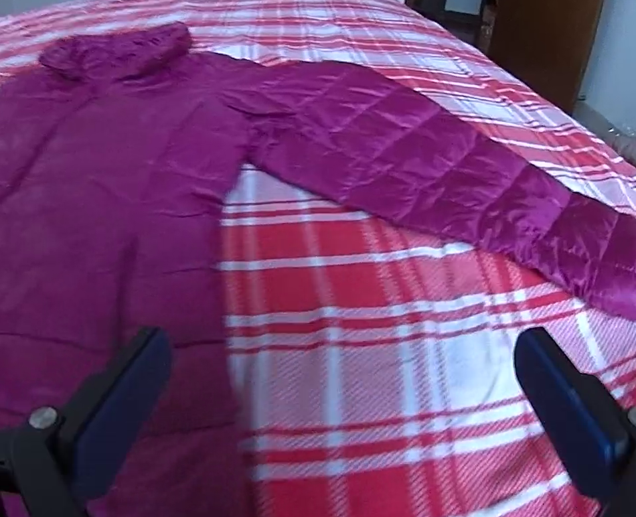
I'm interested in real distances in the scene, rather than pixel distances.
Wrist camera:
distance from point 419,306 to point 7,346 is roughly 22.9 centimetres
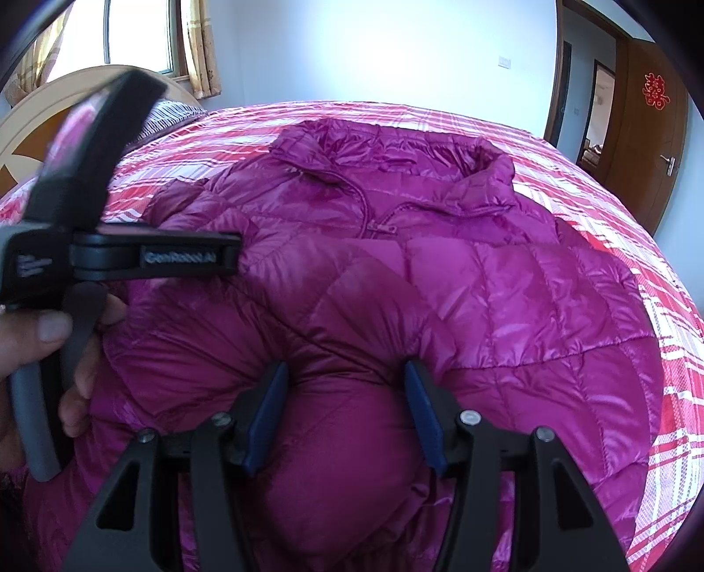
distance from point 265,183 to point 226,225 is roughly 7.4 centimetres
